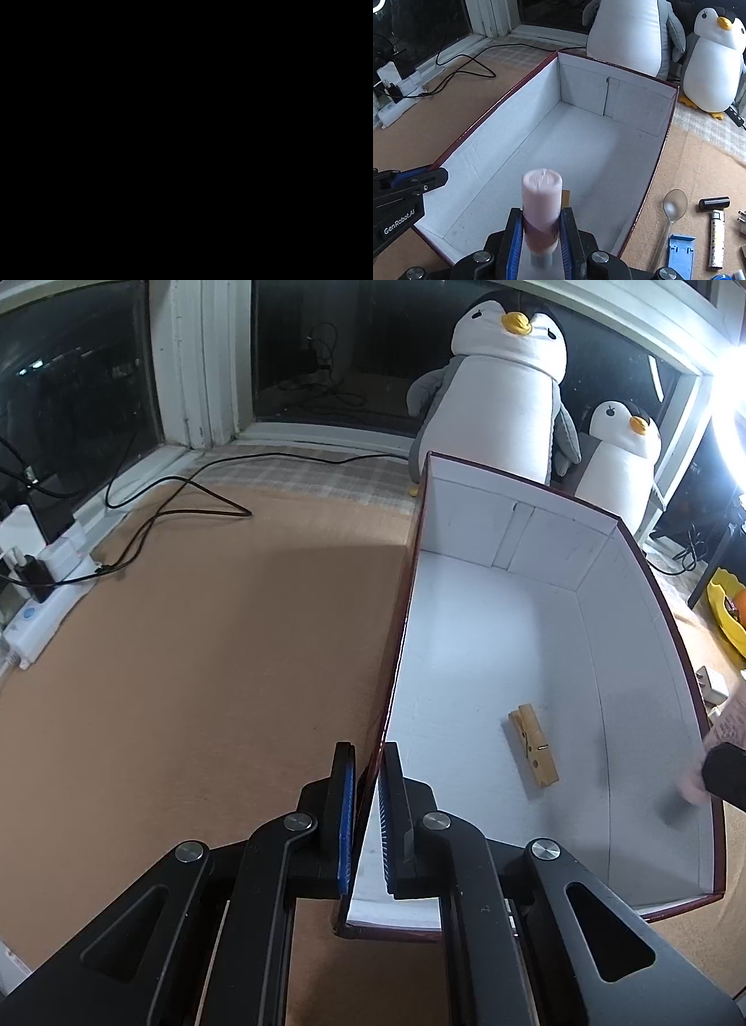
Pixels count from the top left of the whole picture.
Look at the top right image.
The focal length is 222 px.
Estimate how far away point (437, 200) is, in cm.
22.5
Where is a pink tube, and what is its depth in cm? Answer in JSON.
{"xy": [541, 206], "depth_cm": 10.9}
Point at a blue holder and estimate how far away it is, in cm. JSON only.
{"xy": [680, 256], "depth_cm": 21.1}
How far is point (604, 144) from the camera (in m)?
0.326
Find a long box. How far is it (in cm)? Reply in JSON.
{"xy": [575, 137], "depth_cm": 33.9}
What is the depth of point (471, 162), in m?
0.255
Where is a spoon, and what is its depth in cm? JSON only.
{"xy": [670, 220], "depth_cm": 24.2}
